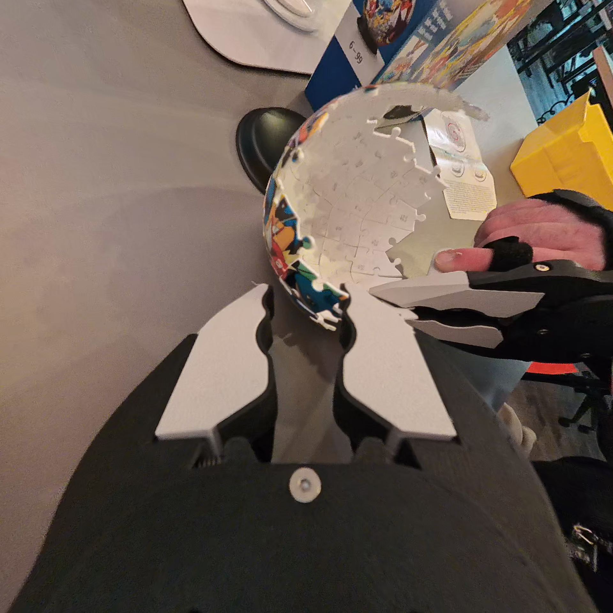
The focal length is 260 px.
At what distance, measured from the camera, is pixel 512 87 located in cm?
59.8

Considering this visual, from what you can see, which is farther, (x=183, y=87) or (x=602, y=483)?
(x=602, y=483)

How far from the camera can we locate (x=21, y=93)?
0.134 metres

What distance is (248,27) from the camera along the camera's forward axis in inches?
8.59

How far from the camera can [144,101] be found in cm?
16.5

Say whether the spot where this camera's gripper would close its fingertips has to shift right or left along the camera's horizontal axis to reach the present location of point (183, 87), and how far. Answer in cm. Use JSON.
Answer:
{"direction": "left", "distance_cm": 8.7}

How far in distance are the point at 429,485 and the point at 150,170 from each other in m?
0.201

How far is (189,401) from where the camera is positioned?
6.9 centimetres

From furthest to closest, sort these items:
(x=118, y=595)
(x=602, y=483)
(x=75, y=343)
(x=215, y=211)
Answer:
(x=602, y=483) → (x=215, y=211) → (x=75, y=343) → (x=118, y=595)

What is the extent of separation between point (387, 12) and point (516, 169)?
1.477ft

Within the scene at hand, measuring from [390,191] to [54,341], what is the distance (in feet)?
0.692

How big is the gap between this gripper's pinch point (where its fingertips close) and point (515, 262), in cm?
13.6

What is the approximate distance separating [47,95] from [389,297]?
23.4 centimetres

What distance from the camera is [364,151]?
15.3cm

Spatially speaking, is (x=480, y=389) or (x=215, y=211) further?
(x=480, y=389)

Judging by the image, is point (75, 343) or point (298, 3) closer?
point (75, 343)

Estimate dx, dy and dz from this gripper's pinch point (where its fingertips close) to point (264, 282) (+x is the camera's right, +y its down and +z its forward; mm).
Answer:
(-30, -7, 41)

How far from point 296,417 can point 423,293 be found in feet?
0.399

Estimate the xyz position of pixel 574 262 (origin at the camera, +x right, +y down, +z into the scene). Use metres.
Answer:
(0.153, -0.025, 0.147)

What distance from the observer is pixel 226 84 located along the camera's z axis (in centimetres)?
19.9

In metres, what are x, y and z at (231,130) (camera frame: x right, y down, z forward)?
(-0.056, -0.133, 0.194)

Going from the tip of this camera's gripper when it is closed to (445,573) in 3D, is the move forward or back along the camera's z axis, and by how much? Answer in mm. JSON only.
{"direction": "back", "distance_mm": 104}

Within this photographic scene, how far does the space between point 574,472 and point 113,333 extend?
416mm

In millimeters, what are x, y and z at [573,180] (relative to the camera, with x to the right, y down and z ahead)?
(449, -212, 433)

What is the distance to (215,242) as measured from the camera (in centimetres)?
17.1

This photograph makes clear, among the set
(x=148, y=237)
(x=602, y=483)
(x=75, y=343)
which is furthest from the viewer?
(x=602, y=483)

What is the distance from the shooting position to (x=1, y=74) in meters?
0.131
